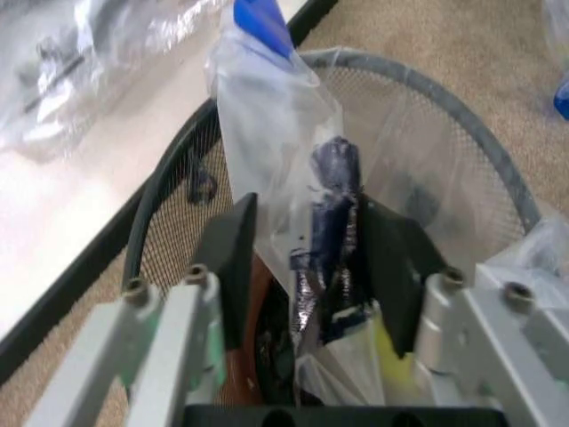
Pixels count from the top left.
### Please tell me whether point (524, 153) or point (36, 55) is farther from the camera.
point (524, 153)

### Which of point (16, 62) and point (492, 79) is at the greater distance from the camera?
point (492, 79)

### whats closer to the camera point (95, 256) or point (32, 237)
point (32, 237)

